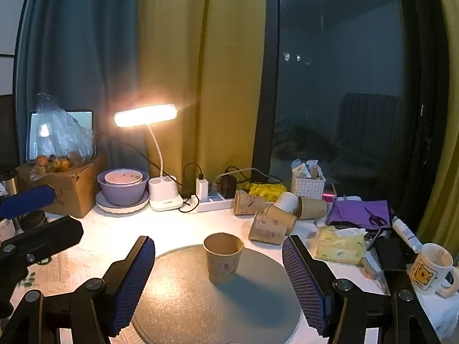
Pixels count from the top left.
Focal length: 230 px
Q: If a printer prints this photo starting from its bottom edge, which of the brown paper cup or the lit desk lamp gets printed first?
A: the brown paper cup
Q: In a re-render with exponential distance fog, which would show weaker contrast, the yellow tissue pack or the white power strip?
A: the white power strip
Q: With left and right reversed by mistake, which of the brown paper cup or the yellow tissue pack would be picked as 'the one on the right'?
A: the brown paper cup
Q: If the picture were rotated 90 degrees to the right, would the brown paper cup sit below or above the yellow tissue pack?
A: above
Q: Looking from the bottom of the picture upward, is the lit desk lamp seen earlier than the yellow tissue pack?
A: no
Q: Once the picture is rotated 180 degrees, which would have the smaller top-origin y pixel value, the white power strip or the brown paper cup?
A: the brown paper cup
